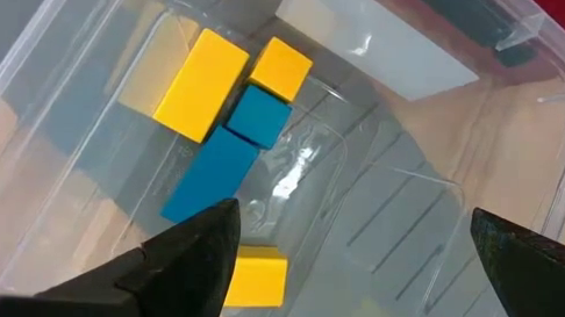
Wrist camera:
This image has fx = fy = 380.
Depth estimate for pixel <229, 60>, please. [millimetres]
226mm

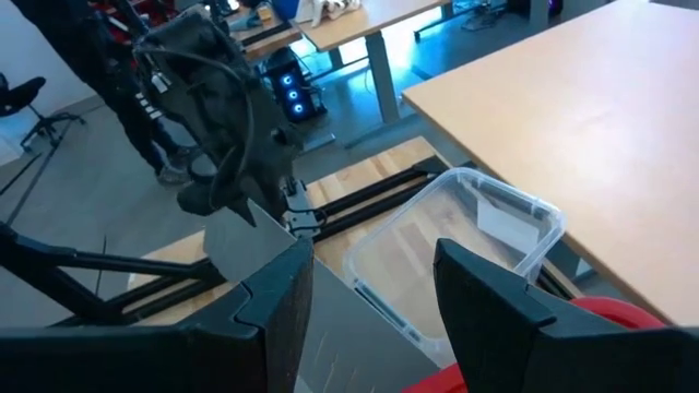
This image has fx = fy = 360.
Depth estimate for pixel <213, 352>, please. [millimetres]
43mm

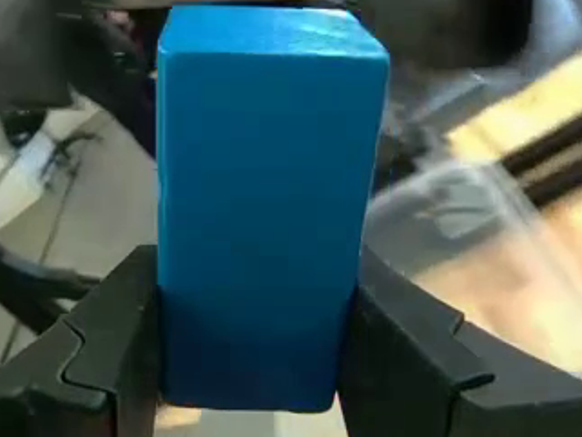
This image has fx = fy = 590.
Depth estimate for pixel <171, 332>, please. [millimetres]
91mm

